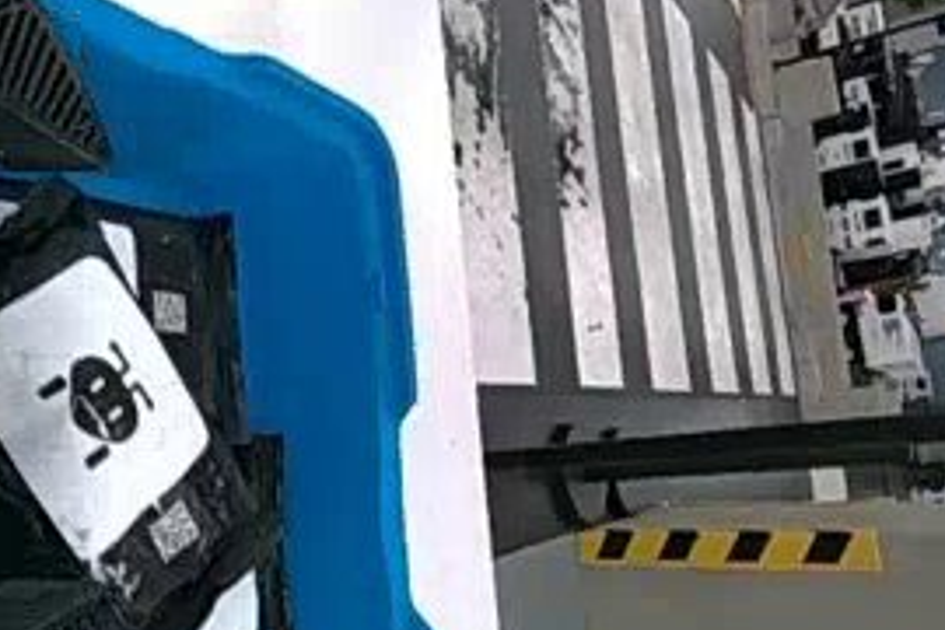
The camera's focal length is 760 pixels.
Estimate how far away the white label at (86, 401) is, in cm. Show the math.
True size ≈ 6.4 cm
Edges: (14, 304), (158, 498)
Size in pixels = √((158 - 14)² + (498 - 304)²) = 242 px
Depth = focal length × true size / size in pixels = 760 × 6.4 / 242 = 20.1 cm
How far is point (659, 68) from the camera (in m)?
3.806
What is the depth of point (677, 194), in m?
3.765
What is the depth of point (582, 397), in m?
2.550
